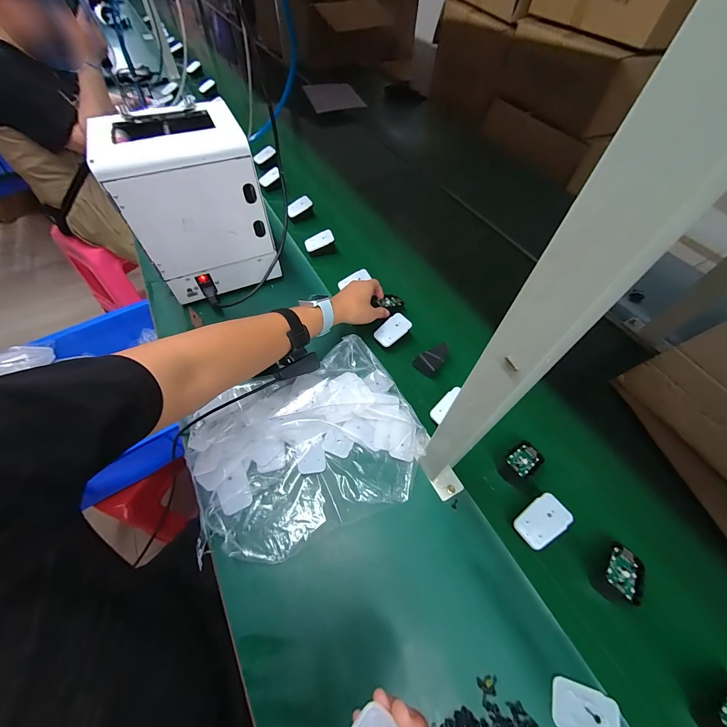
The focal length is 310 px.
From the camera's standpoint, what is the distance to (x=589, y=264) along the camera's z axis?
0.15 m

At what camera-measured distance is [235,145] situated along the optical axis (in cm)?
47.2

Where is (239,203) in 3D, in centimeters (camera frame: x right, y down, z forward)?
(-20.9, -27.0, 52.6)

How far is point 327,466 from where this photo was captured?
47.1cm

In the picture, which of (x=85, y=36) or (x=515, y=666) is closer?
(x=515, y=666)

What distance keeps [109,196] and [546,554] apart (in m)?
0.81

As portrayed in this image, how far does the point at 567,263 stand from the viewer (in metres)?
0.16

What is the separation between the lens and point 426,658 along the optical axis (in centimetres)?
36.1

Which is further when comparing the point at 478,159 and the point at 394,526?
the point at 478,159

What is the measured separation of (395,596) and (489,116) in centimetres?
165.8

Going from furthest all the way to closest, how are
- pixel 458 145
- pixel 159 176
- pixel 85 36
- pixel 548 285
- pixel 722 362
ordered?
1. pixel 458 145
2. pixel 85 36
3. pixel 722 362
4. pixel 159 176
5. pixel 548 285

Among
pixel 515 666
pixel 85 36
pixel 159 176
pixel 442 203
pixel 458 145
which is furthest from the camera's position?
pixel 442 203

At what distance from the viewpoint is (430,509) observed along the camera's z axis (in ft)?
1.47

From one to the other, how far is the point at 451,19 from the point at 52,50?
1533 millimetres

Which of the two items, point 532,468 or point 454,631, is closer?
point 454,631

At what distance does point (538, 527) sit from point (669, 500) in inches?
9.69

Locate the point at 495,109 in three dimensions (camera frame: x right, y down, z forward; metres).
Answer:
(0.533, -1.023, 1.259)

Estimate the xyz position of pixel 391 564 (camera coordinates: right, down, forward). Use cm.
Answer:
(3.7, 26.8, 41.6)

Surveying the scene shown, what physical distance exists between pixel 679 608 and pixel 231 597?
558 millimetres

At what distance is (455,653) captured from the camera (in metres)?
0.36

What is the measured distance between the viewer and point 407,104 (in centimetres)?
138.5

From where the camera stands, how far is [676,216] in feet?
0.40

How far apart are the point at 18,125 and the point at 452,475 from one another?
53.81 inches
